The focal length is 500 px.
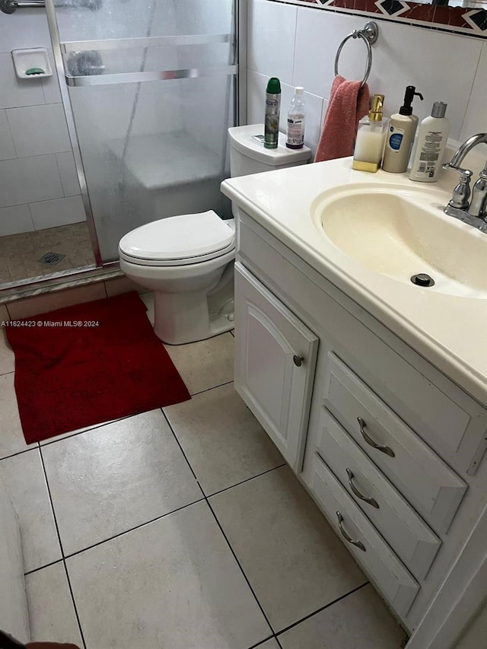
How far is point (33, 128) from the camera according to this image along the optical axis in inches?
97.6

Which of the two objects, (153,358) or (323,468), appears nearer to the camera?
(323,468)

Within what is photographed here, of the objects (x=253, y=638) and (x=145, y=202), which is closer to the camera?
(x=253, y=638)

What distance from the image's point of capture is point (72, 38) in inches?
67.5

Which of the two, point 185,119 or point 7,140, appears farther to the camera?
point 7,140

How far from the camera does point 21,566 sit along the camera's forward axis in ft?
4.15

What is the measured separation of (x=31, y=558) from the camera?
1.33 metres

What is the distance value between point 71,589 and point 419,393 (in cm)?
103

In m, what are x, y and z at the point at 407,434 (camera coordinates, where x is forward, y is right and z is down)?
(0.86, 0.28, 0.19)

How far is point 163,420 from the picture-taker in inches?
67.8

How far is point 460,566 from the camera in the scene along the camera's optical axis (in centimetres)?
75

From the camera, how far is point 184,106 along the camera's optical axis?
2.03m

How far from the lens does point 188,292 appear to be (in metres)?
1.94

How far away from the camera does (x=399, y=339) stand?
2.64ft

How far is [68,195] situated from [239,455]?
1827 millimetres

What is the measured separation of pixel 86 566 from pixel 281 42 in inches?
69.8

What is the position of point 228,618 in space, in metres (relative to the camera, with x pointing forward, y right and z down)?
(1.22, -0.04, 0.72)

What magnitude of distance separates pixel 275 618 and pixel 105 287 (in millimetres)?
1580

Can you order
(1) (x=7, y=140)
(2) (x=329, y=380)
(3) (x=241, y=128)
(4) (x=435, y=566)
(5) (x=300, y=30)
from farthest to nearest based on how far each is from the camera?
1. (1) (x=7, y=140)
2. (3) (x=241, y=128)
3. (5) (x=300, y=30)
4. (2) (x=329, y=380)
5. (4) (x=435, y=566)

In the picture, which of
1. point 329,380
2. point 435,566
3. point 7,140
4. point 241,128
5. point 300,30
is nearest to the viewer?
point 435,566

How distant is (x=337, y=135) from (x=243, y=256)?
1.62 feet

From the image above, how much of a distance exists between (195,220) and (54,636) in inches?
56.0

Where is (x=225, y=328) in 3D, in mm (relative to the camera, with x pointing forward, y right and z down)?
(2129, -76, 16)
